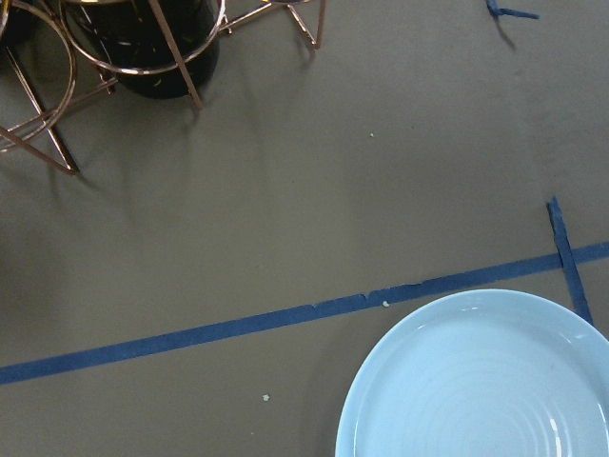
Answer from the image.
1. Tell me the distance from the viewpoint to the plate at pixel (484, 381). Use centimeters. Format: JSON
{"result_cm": 26.8}
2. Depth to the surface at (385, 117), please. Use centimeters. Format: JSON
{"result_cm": 29.3}
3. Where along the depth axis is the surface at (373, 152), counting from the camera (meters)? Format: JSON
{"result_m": 0.289}
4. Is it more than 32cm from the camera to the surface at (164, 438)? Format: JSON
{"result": false}
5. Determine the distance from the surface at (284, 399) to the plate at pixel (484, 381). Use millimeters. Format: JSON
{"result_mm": 122}
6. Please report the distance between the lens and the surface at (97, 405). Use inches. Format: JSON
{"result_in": 9.9}
